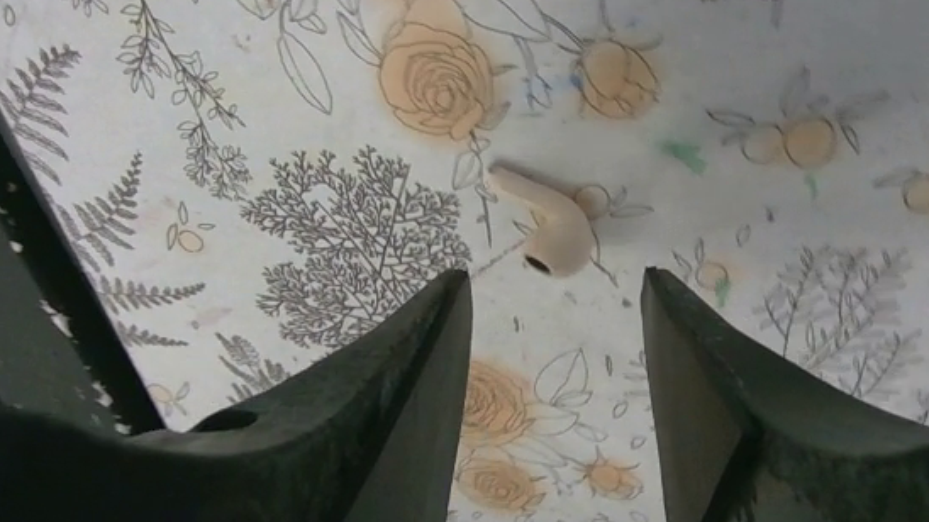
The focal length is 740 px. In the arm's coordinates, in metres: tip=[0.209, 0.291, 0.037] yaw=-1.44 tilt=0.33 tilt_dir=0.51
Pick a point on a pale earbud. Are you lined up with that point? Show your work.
Pale earbud: at (560, 244)
Spot straight below the gripper: (571, 208)
Error right in the image ≈ -0.002 m
Error up in the image ≈ -0.007 m
Image right, in the arm's axes = (cos(yaw), sin(yaw)) = (cos(-1.44), sin(-1.44)) = (0.130, -0.991)
Image up, in the arm's axes = (-sin(yaw), cos(yaw)) = (0.991, 0.130)
Move = error right × image right + error up × image up = -0.002 × (0.130, -0.991) + (-0.007) × (0.991, 0.130) = (-0.007, 0.001) m
Goal = tip + move = (0.209, 0.291) + (-0.007, 0.001) = (0.202, 0.292) m
Length of the move = √((-0.007)² + 0.001²) = 0.007 m
Lined up (within 0.02 m)? 0.007 < 0.02, so yes
